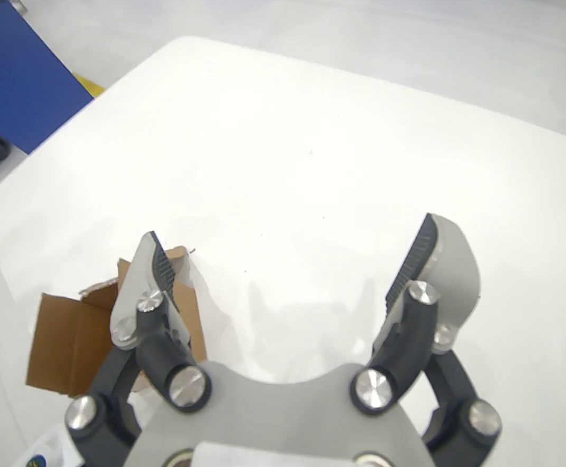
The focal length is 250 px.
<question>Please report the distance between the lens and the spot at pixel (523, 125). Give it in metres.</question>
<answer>around 0.31 m</answer>
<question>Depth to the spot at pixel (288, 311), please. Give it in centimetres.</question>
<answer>around 27 cm</answer>
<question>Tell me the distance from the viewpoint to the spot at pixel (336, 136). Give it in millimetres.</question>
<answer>around 359 mm</answer>
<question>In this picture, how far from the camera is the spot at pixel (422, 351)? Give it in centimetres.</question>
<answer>around 7 cm</answer>
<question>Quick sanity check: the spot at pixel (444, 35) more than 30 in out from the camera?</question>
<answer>yes</answer>
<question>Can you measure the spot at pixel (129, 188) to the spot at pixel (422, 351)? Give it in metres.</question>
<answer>around 0.43 m</answer>
